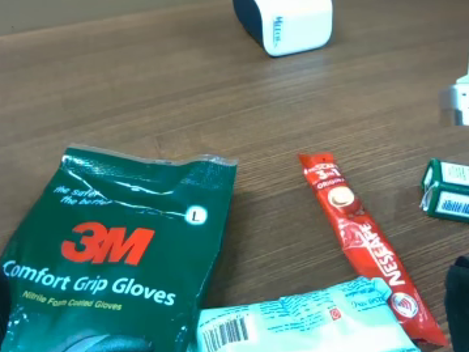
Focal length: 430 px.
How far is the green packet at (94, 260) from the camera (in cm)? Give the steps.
True span ≈ 13.2 cm
Opposite edges: (3, 254), (212, 268)
Span in the image = √((212 - 3)² + (268 - 254)²) = 209 px
Depth = focal length · true span / span in the image = 430 · 13.2 / 209 = 27.2 cm
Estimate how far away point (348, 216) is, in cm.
28.9
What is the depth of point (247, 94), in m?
0.429
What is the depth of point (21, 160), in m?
0.358
